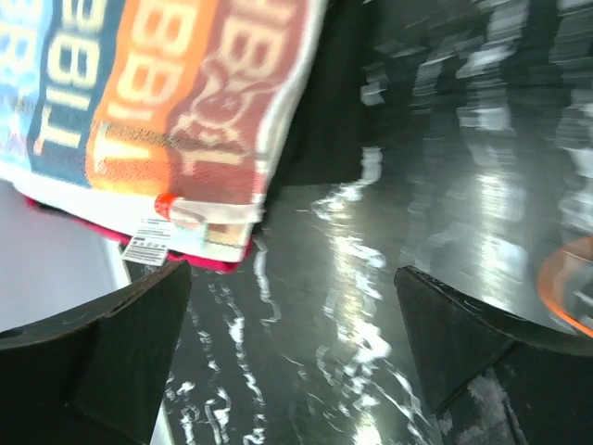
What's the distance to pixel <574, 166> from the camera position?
Somewhere near 24.0 centimeters.
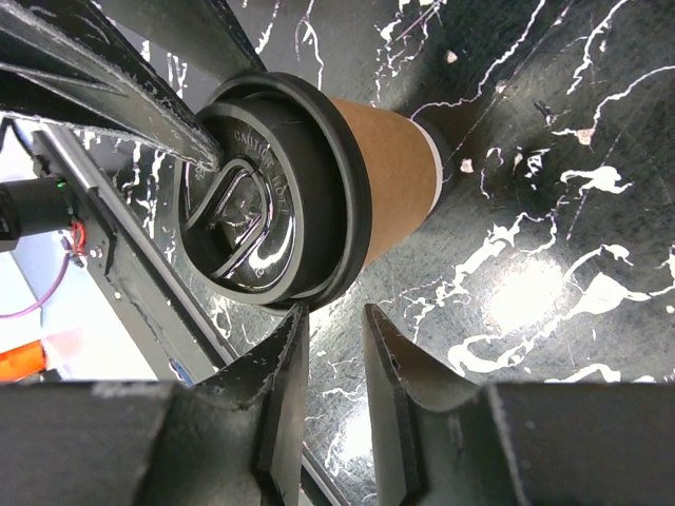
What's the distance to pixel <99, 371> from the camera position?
Somewhere near 61.8 centimeters.
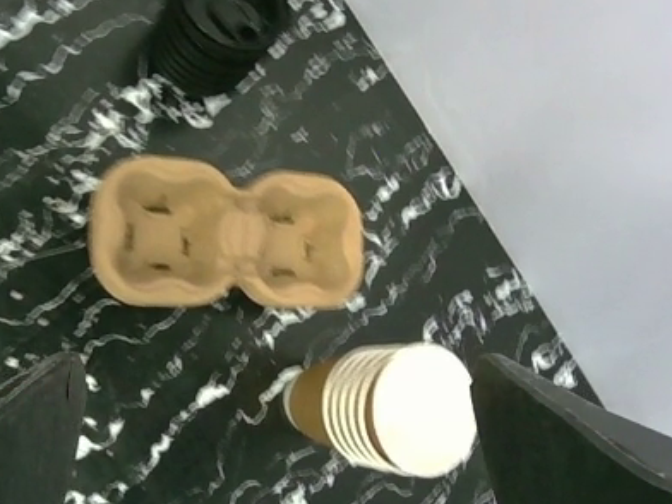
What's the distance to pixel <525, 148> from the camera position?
Somewhere near 63.5 centimeters.
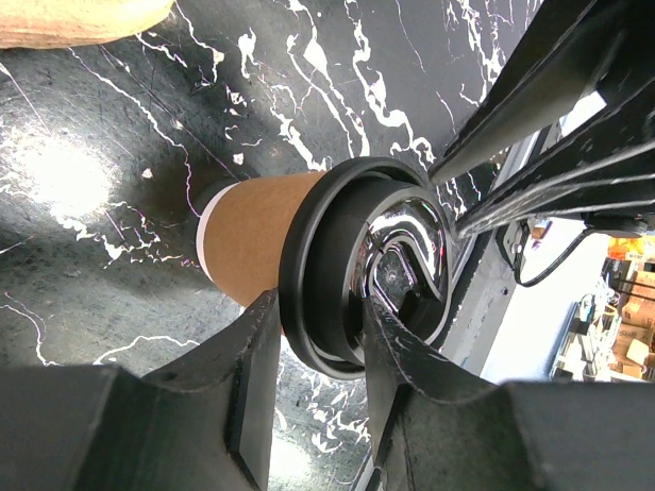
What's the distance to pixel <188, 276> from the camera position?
Somewhere near 20.9 centimeters.
